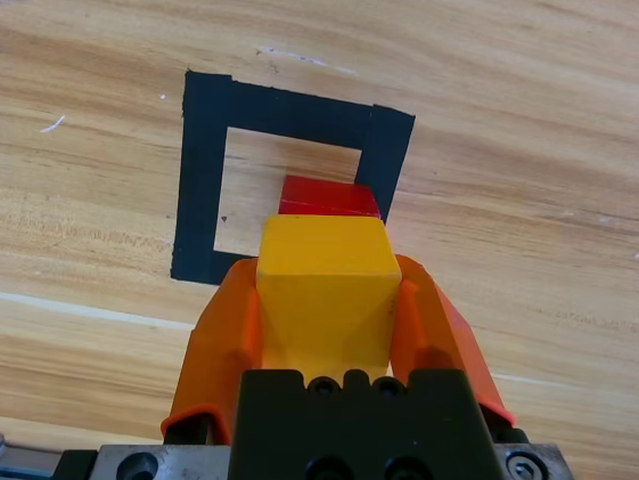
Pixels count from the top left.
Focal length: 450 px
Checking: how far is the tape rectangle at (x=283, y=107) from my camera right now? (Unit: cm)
About 19.9 centimetres.
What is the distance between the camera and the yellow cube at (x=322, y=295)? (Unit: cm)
I'd estimate 12.6 centimetres.
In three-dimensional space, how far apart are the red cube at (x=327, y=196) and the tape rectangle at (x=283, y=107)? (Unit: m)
I get 0.047 metres.
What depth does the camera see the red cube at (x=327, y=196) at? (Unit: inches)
About 7.4 inches from the camera.
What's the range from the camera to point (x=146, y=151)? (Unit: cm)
Point (x=146, y=151) sits about 20.6 centimetres away.
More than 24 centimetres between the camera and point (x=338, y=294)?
no
